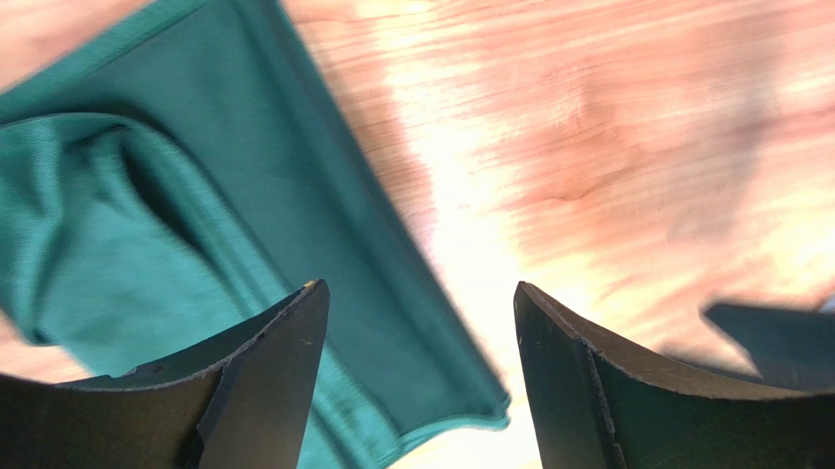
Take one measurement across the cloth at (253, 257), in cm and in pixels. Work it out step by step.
Actual size ≈ 16.3 cm
Edges: (78, 360), (379, 185)
Size in pixels = sqrt((379 - 78)^2 + (360 - 185)^2) = 348 px
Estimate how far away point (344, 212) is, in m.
0.20
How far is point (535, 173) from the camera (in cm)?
21.0
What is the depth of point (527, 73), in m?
0.19
